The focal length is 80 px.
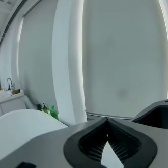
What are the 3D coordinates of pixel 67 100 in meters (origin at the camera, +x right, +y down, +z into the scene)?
(-0.150, 0.143, 0.680)

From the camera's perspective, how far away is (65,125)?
2.267ft

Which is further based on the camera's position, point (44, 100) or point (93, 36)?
point (44, 100)

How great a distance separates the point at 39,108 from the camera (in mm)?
1236

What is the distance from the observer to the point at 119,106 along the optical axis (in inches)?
24.08

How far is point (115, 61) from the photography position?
571 mm

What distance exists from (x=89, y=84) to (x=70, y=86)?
191mm

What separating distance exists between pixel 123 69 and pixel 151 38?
0.356 meters

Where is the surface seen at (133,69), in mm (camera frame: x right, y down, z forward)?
(379, -120, 509)

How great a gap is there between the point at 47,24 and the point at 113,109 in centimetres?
140.8

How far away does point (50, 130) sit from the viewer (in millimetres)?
772

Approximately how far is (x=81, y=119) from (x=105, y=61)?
604 mm

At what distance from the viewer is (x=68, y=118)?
71.7 centimetres

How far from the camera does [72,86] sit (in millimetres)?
647

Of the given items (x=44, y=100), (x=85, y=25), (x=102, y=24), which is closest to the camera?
(x=102, y=24)

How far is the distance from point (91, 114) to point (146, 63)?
72.3cm

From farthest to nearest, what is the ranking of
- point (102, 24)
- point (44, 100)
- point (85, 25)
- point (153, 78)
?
point (44, 100) → point (85, 25) → point (102, 24) → point (153, 78)

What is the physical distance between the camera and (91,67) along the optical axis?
688mm

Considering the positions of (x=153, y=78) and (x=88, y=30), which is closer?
(x=153, y=78)

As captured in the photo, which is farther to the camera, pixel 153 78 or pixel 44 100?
pixel 44 100

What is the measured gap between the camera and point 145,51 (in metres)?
0.434

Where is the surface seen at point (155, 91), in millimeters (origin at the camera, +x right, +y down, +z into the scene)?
(555, 61, 440)

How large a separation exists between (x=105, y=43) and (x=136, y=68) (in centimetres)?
33.9
